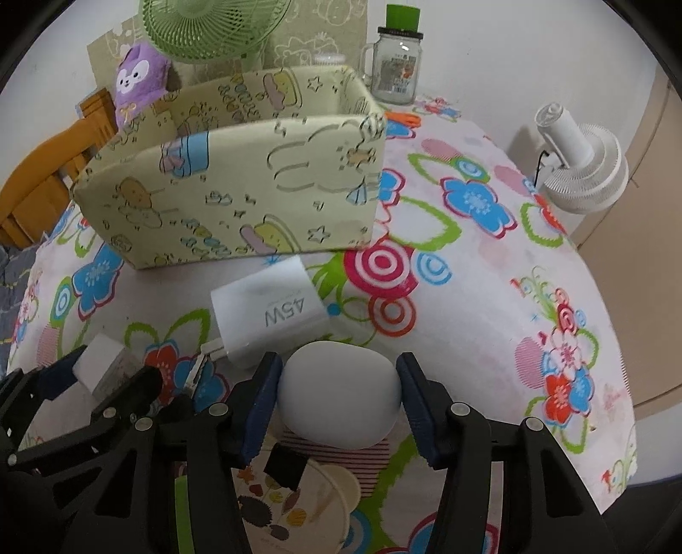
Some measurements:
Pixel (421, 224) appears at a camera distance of 197mm.
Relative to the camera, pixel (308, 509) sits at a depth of 88mm.
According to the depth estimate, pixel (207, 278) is 169mm from the camera.
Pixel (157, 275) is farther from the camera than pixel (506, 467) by 113mm.
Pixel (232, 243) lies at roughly 157mm from the camera.
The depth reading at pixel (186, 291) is 164mm.
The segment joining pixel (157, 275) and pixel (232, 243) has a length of 78mm.
